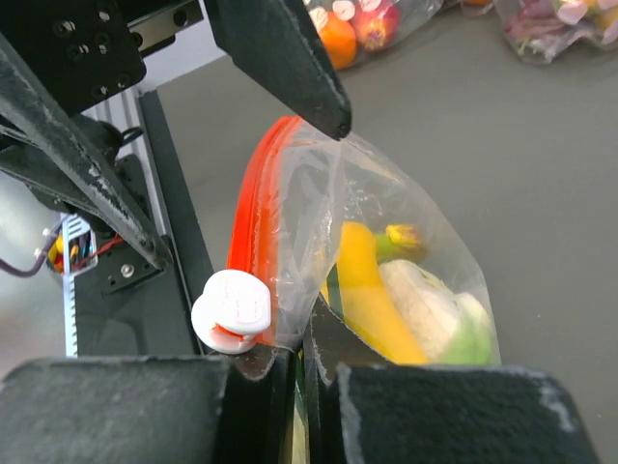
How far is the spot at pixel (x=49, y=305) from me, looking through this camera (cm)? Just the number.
41.9

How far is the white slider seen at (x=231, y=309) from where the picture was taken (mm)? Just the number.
81

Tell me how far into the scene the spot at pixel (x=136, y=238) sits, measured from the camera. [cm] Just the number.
9.0

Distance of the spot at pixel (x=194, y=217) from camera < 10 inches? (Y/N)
N

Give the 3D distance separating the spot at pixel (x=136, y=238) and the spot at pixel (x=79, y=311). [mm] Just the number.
381

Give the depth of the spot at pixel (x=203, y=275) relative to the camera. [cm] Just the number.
40.0

